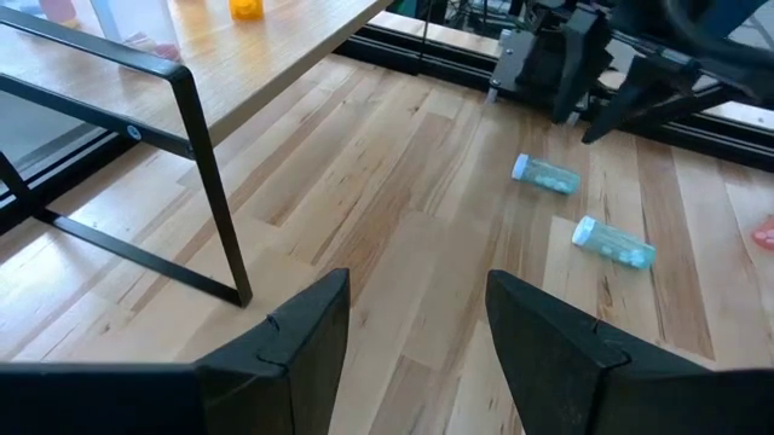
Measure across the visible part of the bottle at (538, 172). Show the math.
Physical size ≈ 6.6 cm
Edge pixels: (516, 165), (578, 186)
Size in pixels = √((578 − 516)² + (186 − 165)²) = 65 px
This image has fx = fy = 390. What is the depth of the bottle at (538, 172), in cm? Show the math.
Depth = focal length × physical size ÷ size in pixels = 390 × 6.6 ÷ 65 = 39.6 cm
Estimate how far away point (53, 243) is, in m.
0.303
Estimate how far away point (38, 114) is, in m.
0.363
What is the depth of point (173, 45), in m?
0.206
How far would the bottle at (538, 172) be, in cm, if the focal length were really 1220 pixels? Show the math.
Depth = focal length × physical size ÷ size in pixels = 1220 × 6.6 ÷ 65 = 123.9 cm
